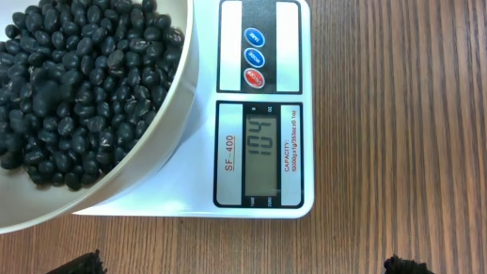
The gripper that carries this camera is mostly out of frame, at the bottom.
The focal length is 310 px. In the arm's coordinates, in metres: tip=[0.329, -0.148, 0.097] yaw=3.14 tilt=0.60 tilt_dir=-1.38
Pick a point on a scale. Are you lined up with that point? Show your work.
Scale: pixel (236, 173)
Where the gripper would land if it went straight down: (273, 237)
Offset right in the image ≈ -0.021 m
Offset up in the image ≈ 0.041 m
Image right, in the arm's axes = (cos(yaw), sin(yaw)) = (cos(3.14), sin(3.14)) = (-1.000, 0.002)
Image up, in the arm's axes = (-sin(yaw), cos(yaw)) = (-0.002, -1.000)
Move = offset right * image right + offset up * image up = -0.021 * (-1.000, 0.002) + 0.041 * (-0.002, -1.000) = (0.021, -0.041) m
Goal = tip + move = (0.329, -0.148) + (0.021, -0.041) = (0.350, -0.189) m
Distance to move = sqrt(0.021^2 + (-0.041)^2) = 0.046 m
Lined up (within 0.02 m)? 0.046 >= 0.02, so no
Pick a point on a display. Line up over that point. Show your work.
Display: pixel (261, 124)
Where the gripper would land if it went straight down: (273, 237)
Offset right in the image ≈ -0.006 m
Offset up in the image ≈ 0.073 m
Image right, in the arm's axes = (cos(yaw), sin(yaw)) = (cos(3.14), sin(3.14)) = (-1.000, 0.002)
Image up, in the arm's axes = (-sin(yaw), cos(yaw)) = (-0.002, -1.000)
Move = offset right * image right + offset up * image up = -0.006 * (-1.000, 0.002) + 0.073 * (-0.002, -1.000) = (0.006, -0.073) m
Goal = tip + move = (0.329, -0.148) + (0.006, -0.073) = (0.335, -0.221) m
Distance to move = sqrt(0.006^2 + (-0.073)^2) = 0.073 m
Already lined up (within 0.02 m)? 0.073 >= 0.02, so no
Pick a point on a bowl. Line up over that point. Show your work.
Bowl: pixel (0, 204)
Where the gripper would land if it went straight down: (273, 237)
Offset right in the image ≈ -0.131 m
Offset up in the image ≈ 0.021 m
Image right, in the arm's axes = (cos(yaw), sin(yaw)) = (cos(3.14), sin(3.14)) = (-1.000, 0.002)
Image up, in the arm's axes = (-sin(yaw), cos(yaw)) = (-0.002, -1.000)
Move = offset right * image right + offset up * image up = -0.131 * (-1.000, 0.002) + 0.021 * (-0.002, -1.000) = (0.131, -0.021) m
Goal = tip + move = (0.329, -0.148) + (0.131, -0.021) = (0.460, -0.169) m
Distance to move = sqrt(0.131^2 + (-0.021)^2) = 0.133 m
Already lined up (within 0.02 m)? 0.133 >= 0.02, so no
